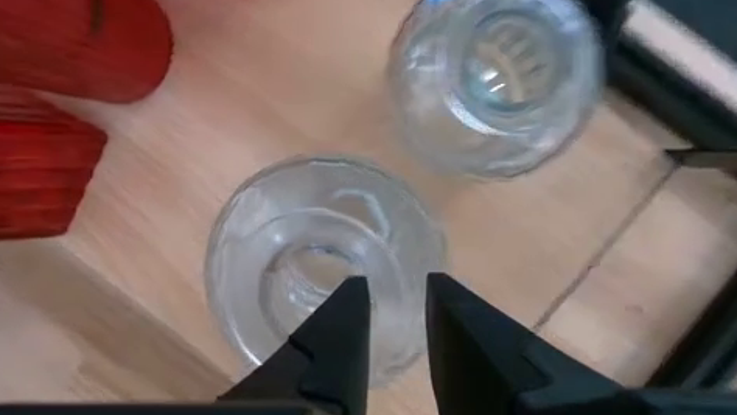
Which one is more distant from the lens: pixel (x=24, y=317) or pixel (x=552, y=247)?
Pixel (x=24, y=317)

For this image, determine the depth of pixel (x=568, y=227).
0.222 metres

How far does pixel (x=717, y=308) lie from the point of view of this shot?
0.265 metres

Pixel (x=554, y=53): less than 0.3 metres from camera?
Yes

